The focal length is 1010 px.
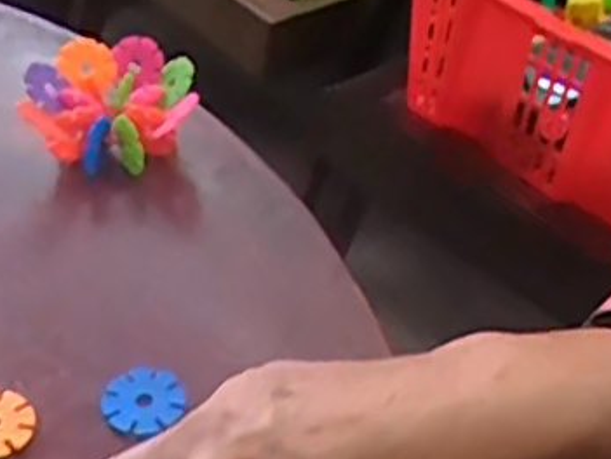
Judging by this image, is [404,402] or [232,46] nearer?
[404,402]

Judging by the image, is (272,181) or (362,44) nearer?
(272,181)

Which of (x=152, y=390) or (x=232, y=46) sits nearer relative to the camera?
(x=152, y=390)

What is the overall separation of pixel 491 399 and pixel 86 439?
7.08 inches

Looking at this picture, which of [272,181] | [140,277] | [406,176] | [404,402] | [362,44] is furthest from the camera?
[362,44]

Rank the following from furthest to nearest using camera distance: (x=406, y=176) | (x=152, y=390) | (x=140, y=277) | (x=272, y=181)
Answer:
(x=406, y=176)
(x=272, y=181)
(x=140, y=277)
(x=152, y=390)

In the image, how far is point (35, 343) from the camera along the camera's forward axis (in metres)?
0.422

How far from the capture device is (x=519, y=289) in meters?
0.802

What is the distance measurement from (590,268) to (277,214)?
36.1 centimetres

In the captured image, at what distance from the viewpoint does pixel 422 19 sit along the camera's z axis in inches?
32.73

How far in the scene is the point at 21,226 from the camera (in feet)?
1.552

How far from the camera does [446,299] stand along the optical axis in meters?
0.890

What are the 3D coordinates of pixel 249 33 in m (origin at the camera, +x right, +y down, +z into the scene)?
(-0.056, -0.195, 1.013)

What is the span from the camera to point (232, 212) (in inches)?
19.19

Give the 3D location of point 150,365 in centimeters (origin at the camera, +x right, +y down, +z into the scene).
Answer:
(-6.4, 5.6, 41.7)

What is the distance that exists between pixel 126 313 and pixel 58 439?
0.067m

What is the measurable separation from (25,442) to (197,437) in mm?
129

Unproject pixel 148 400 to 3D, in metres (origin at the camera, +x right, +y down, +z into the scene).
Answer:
(-0.062, 0.068, 0.403)

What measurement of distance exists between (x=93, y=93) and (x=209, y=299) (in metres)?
0.131

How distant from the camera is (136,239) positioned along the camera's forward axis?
47.5 cm

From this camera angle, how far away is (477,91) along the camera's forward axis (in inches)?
32.10

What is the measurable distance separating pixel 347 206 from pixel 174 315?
0.514 meters

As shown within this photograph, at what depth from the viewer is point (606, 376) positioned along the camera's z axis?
28.3 centimetres
